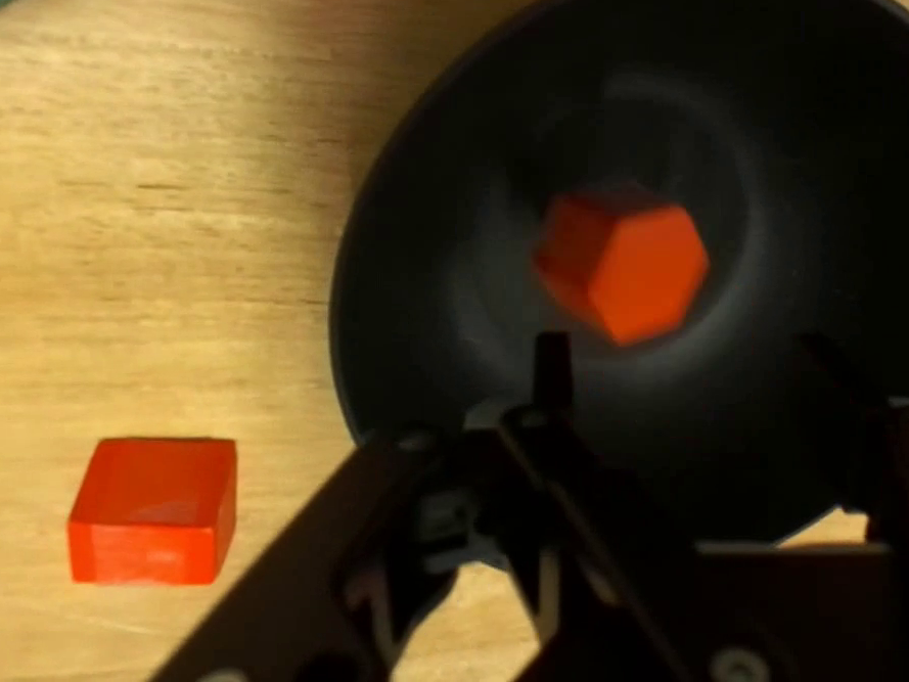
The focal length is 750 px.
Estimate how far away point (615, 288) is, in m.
0.18
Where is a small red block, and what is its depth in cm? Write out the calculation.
Location: (152, 516)
Opposite edges: (150, 583), (153, 437)
Span in the image = √((153 − 150)² + (583 − 437)²) = 146 px
True span ≈ 4.4 cm
Distance from the camera = focal length × true span / span in the image = 750 × 4.4 / 146 = 22.6 cm
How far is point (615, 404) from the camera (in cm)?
26.2
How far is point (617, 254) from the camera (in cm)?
17.8
